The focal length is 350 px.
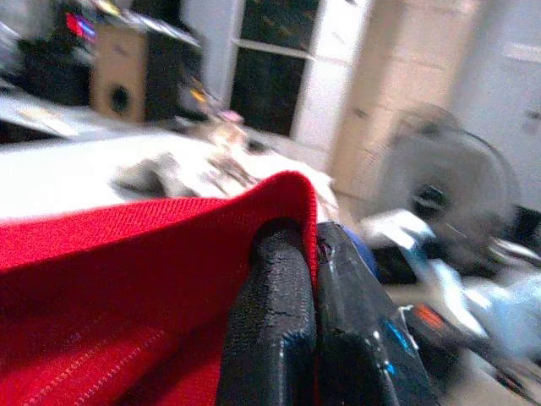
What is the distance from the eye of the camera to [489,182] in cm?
95.8

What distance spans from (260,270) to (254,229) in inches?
0.87

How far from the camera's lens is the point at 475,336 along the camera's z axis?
235 mm

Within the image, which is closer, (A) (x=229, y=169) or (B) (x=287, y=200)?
(B) (x=287, y=200)

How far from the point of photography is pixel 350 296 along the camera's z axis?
0.208 feet

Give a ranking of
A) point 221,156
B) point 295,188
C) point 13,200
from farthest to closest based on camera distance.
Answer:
1. point 221,156
2. point 13,200
3. point 295,188

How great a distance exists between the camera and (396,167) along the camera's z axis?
39.91 inches

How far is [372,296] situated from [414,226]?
0.208 m

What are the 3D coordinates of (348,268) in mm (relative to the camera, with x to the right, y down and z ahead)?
(15, 13, 70)

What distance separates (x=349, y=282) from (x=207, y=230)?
40 mm

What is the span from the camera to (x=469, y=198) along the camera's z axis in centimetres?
97.8

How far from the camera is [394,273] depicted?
9.74 inches

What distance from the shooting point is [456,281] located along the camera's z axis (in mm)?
251

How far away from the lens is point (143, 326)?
0.110 metres

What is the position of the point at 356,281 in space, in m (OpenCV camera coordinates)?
(0.016, 0.015, 0.067)

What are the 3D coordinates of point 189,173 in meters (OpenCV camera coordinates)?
(-0.157, -0.055, 0.638)

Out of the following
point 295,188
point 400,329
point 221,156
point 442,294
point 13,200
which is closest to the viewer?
point 400,329

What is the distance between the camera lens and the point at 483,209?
959 mm

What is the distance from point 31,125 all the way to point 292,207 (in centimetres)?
113.1

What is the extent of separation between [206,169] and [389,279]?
53.9 cm

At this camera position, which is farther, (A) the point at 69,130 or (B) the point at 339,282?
(A) the point at 69,130

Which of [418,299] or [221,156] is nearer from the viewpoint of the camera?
[418,299]

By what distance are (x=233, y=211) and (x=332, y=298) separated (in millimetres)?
35
